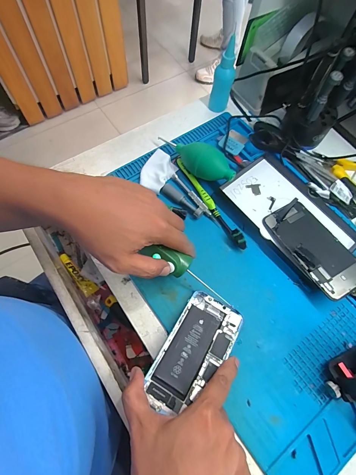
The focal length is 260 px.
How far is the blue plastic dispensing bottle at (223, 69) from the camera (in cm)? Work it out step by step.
Opposite edges: (233, 34), (214, 112)
Actual span parallel to the image plane ≈ 13.7 cm
Span in pixels = √((233 − 214)² + (112 − 34)²) = 80 px
Distance from the camera = focal length × actual span / span in pixels = 260 × 13.7 / 80 = 44.5 cm
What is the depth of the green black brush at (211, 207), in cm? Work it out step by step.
Opposite edges: (176, 159), (245, 248)
Actual span parallel to the image plane ≈ 17.5 cm
Span in pixels = √((245 − 176)² + (248 − 159)²) = 113 px
Distance from the camera = focal length × actual span / span in pixels = 260 × 17.5 / 113 = 40.3 cm
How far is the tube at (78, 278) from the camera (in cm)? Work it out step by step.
Opposite edges: (62, 253), (93, 294)
Actual span parallel to the image plane ≈ 9.0 cm
Span in pixels = √((93 − 62)² + (294 − 253)²) = 51 px
Distance from the camera = focal length × actual span / span in pixels = 260 × 9.0 / 51 = 45.9 cm
